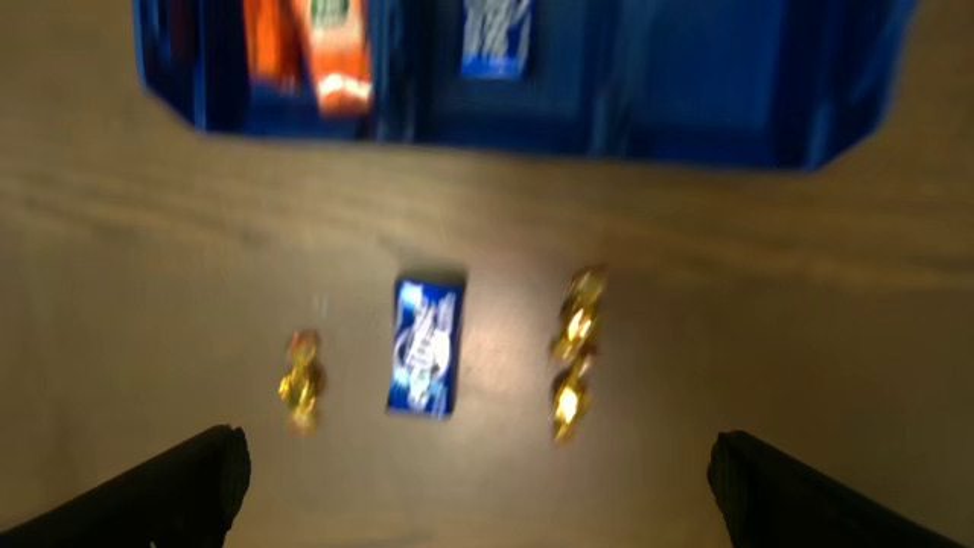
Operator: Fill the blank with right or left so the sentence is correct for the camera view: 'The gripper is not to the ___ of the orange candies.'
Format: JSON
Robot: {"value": "left"}
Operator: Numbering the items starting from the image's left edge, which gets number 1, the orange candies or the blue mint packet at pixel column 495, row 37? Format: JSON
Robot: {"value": "the orange candies"}
